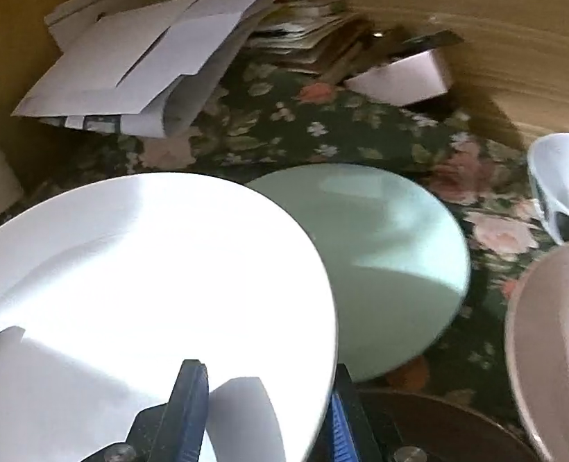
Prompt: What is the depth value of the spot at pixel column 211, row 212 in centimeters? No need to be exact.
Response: 17

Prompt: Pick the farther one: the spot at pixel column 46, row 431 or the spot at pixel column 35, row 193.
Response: spot at pixel column 35, row 193

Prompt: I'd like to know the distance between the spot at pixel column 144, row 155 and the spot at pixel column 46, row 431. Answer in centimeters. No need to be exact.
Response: 26

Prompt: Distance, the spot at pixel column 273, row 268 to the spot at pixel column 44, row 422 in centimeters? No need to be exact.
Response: 10

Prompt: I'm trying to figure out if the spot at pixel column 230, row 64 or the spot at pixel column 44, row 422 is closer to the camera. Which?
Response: spot at pixel column 44, row 422

